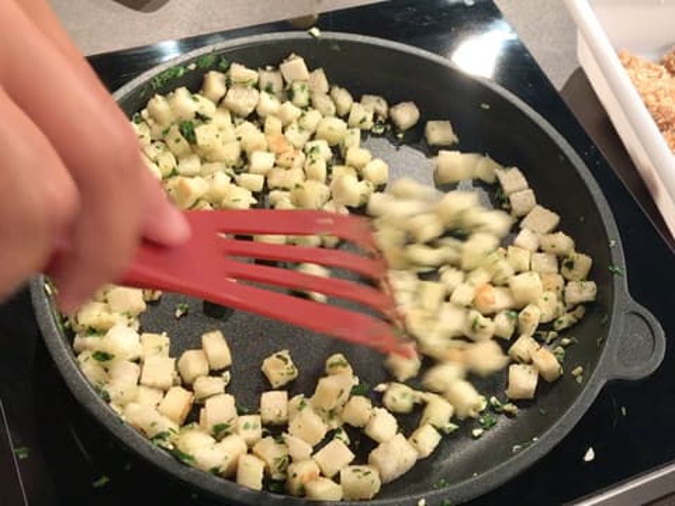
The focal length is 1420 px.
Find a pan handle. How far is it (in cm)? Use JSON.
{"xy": [636, 343], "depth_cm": 59.8}
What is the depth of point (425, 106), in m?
0.683
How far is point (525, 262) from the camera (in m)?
0.631
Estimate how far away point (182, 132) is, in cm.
64.2
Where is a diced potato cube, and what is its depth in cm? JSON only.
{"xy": [149, 422], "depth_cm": 55.4}
